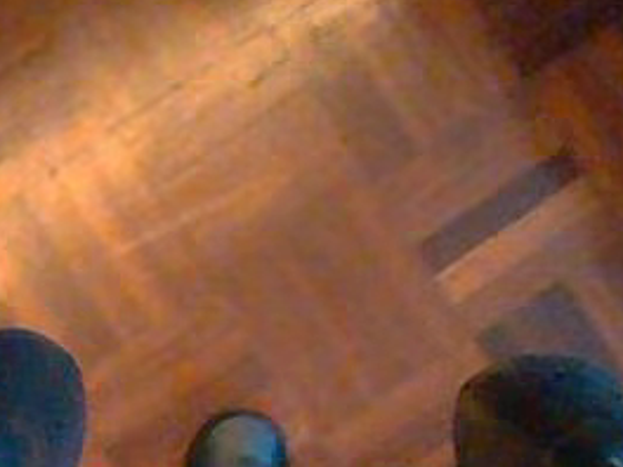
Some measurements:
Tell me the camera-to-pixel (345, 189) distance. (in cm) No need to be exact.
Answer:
69
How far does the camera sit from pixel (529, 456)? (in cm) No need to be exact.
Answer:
9
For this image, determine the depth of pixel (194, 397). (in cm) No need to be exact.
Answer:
66
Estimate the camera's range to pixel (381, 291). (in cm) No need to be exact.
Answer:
68
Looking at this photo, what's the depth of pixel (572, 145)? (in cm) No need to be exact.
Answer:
71
